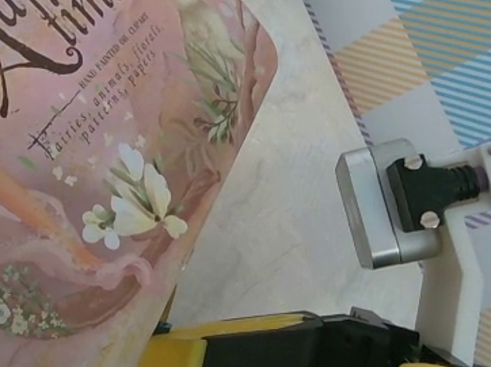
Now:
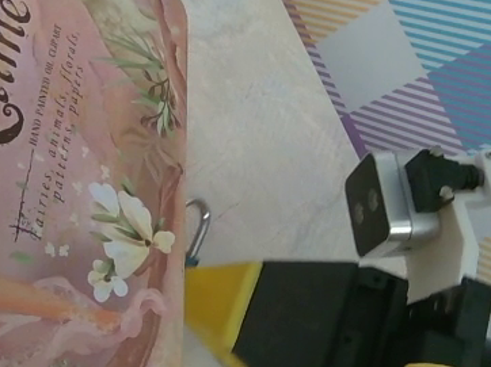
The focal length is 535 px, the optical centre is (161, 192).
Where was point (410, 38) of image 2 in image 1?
[449, 116]
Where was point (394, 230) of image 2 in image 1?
moved
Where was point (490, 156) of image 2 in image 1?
moved
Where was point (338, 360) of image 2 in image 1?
moved
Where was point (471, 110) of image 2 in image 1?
out of view
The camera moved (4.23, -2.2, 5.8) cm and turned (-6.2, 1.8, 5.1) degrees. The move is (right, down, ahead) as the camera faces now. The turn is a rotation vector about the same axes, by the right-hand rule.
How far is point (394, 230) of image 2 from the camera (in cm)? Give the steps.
Same point in image 1: it moved, so can't triangulate
Depth ≈ 22.0 cm
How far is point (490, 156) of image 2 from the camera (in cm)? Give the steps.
Same point in image 1: it moved, so can't triangulate
Depth ≈ 21.4 cm
